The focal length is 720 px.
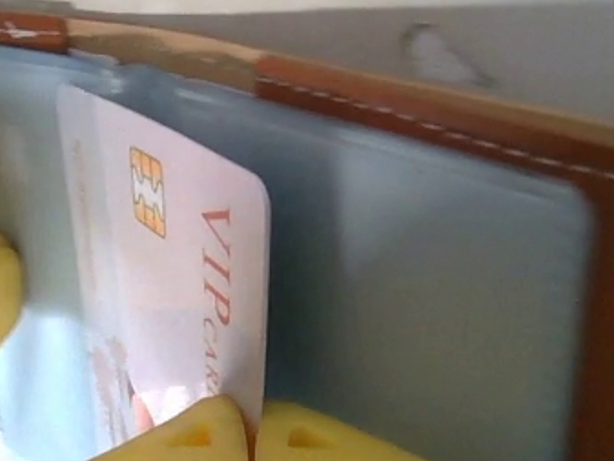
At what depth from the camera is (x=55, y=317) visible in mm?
137

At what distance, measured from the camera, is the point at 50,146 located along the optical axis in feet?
0.394

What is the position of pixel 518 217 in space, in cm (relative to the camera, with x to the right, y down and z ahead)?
(2.4, -0.2, 8.3)

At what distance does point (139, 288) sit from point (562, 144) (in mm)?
66

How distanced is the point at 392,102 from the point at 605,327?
34mm

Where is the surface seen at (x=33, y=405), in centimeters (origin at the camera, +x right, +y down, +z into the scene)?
(-6.0, 3.9, 15.7)

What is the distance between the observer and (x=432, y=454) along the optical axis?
0.101 metres

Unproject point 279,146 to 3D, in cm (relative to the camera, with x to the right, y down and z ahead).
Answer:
(-0.4, -1.1, 9.5)

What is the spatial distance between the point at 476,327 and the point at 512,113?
2.7cm

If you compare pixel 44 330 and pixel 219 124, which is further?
pixel 44 330

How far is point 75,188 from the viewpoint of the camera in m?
0.119

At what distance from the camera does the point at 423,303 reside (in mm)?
94

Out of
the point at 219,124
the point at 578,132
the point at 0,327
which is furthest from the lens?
the point at 0,327

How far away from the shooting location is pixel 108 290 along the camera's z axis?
0.121m

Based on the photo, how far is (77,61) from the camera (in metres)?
0.112

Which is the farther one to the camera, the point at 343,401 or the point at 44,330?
the point at 44,330

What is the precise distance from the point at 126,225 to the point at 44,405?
6.5cm

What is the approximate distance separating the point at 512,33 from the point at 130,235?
6.3cm

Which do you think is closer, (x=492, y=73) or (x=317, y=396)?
(x=492, y=73)

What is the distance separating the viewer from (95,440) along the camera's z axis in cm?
14.6

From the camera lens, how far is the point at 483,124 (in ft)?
0.265

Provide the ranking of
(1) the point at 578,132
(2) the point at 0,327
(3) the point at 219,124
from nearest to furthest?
(1) the point at 578,132, (3) the point at 219,124, (2) the point at 0,327
